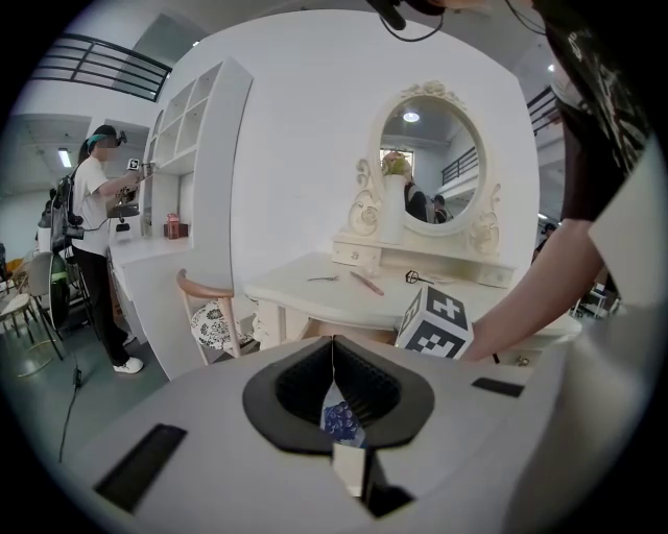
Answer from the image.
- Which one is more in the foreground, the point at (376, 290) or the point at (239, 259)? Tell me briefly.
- The point at (376, 290), it seems.
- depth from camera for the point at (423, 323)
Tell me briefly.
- Maybe 13.5 cm.
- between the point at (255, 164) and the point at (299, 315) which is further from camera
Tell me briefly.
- The point at (255, 164) is further away.
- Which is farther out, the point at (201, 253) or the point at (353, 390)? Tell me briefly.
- That would be the point at (201, 253).
